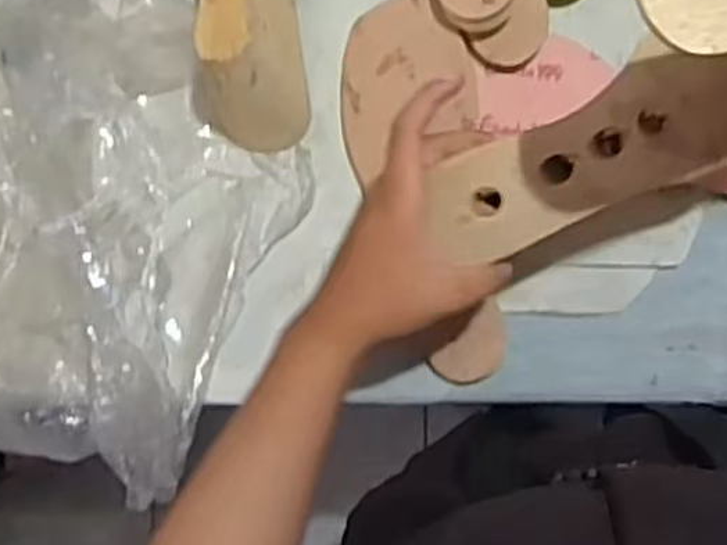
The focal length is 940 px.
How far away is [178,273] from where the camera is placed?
61.1 centimetres

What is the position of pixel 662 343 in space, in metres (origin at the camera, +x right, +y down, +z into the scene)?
(0.186, 0.044, 0.564)

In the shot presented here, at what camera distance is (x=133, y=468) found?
18.77 inches

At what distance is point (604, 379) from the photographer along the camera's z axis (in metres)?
0.567

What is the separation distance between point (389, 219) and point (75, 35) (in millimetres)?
252

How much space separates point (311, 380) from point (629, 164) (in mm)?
196

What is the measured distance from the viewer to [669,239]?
1.846 feet

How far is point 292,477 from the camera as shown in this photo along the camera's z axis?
17.69 inches

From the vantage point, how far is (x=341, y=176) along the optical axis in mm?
597

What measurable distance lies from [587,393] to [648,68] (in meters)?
0.204

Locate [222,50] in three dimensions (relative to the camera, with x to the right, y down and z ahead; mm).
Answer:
(-74, -120, 522)

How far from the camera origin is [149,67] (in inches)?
24.20

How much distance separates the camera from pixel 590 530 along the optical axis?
11.50 inches

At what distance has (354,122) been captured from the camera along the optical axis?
0.587 metres

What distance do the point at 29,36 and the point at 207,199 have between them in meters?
0.158

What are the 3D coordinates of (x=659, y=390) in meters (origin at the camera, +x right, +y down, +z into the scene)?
(0.182, 0.072, 0.559)
